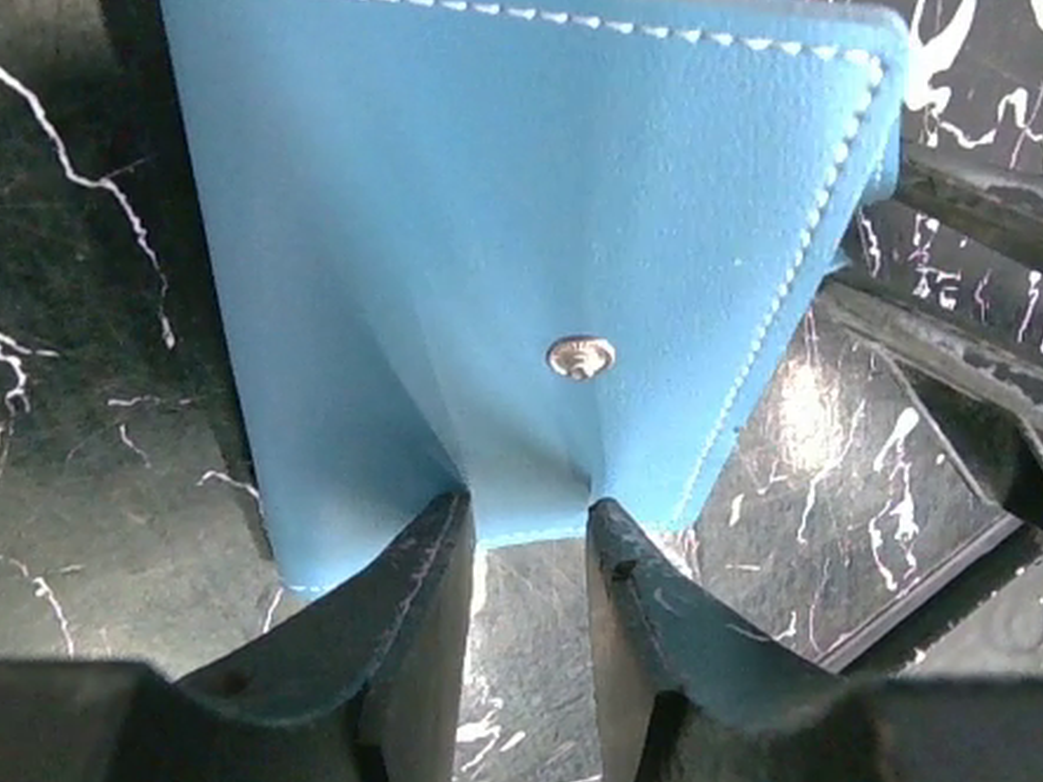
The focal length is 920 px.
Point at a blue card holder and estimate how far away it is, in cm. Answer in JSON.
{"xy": [523, 128], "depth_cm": 9.3}
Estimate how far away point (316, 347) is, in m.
0.119
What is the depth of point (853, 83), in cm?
8.4
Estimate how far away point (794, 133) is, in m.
0.089
